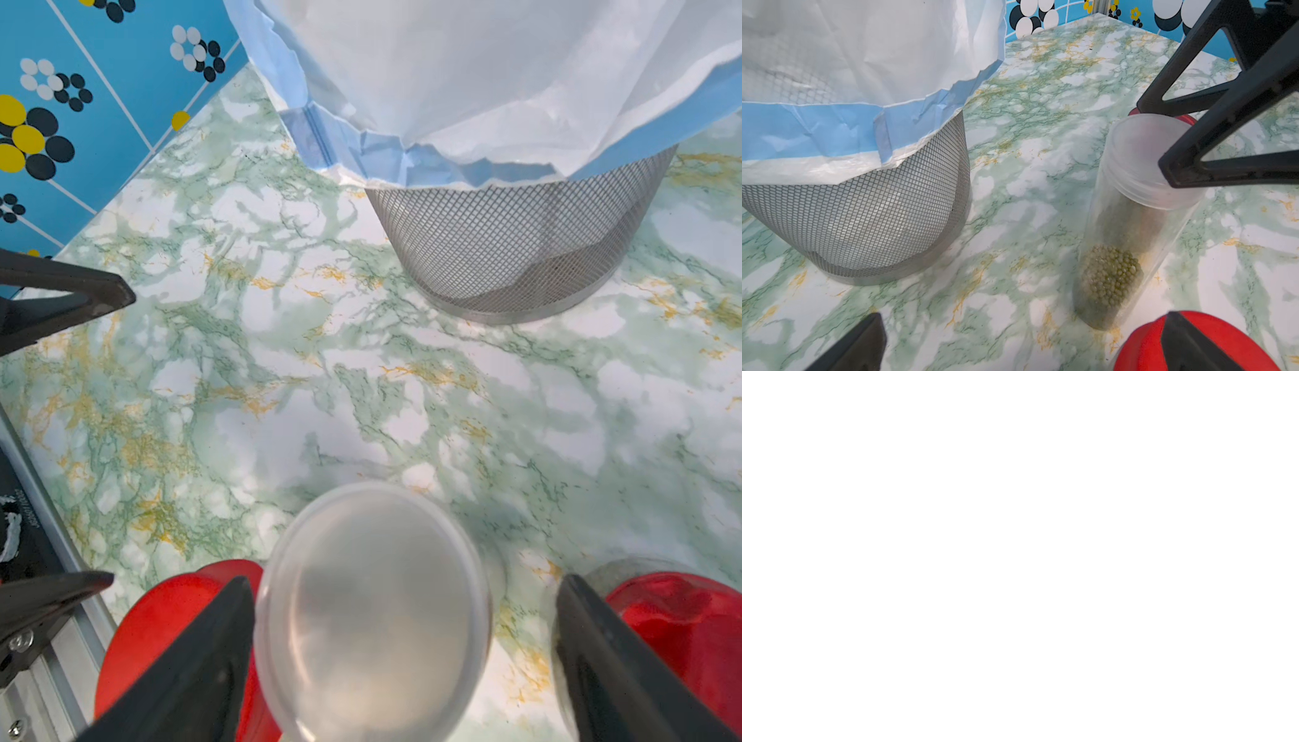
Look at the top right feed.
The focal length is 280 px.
Determine the left-right offset of the mung beans near (1112, 276) from the fingertips.
6.6 cm to the right
Fingertips to the tall jar near (1124, 227), what's the distance?
9.1 cm
how much distance between gripper fingers and the bin near (869, 227)
18.3 cm
In this picture, how far from the camera is the mung beans near (1112, 276)?
19.5 cm
